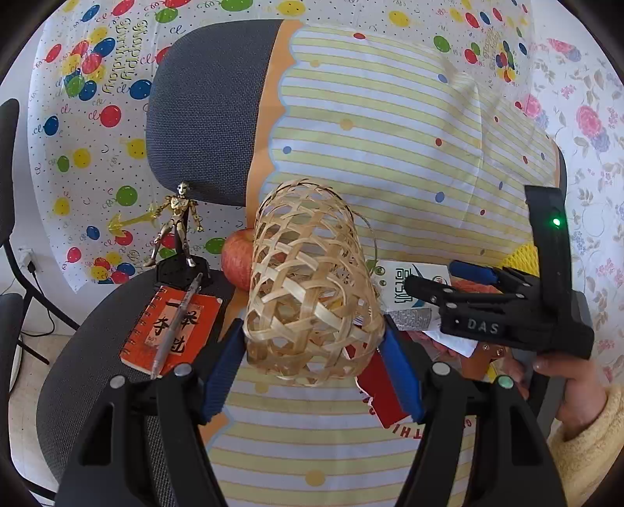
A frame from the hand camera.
[INFO] depth of the striped cloth seen at (390, 137) (inches): 9.1
[INFO] the apple depth (inches): 9.7
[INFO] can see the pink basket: no
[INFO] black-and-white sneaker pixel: not found
[INFO] gold figurine pixel: (176, 226)
[INFO] farther from viewpoint the spot at (144, 344) vs the spot at (230, 217): spot at (230, 217)
[INFO] sensor-to-spot at (296, 210) distance (inches): 5.6
